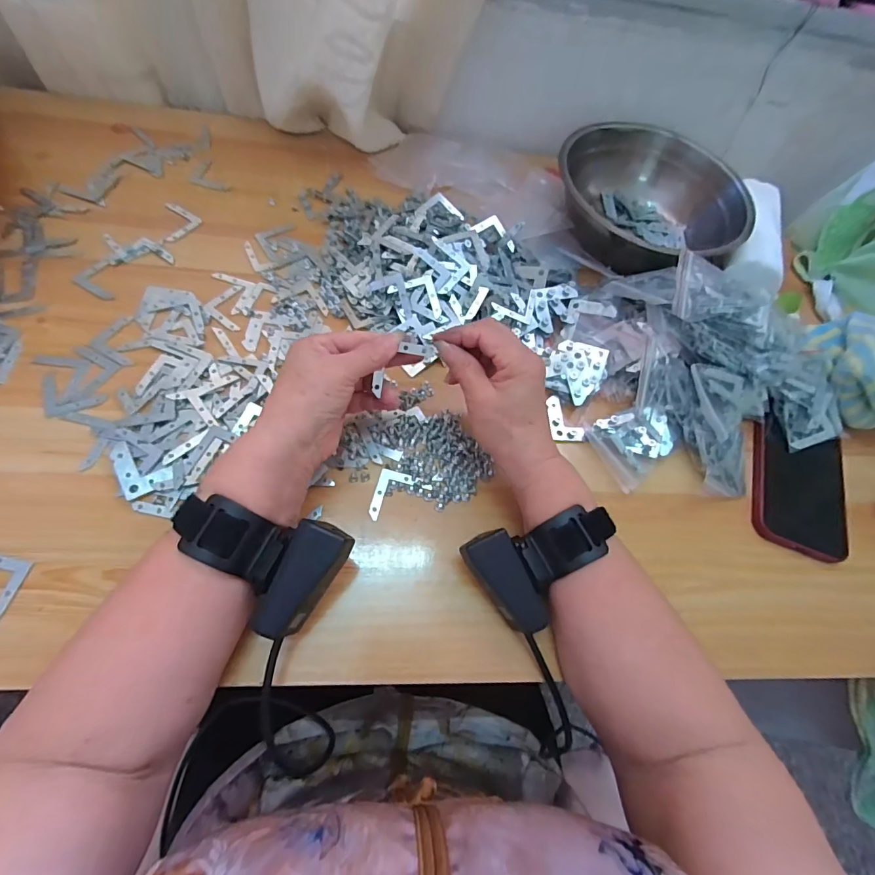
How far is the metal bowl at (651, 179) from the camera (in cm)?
50.0
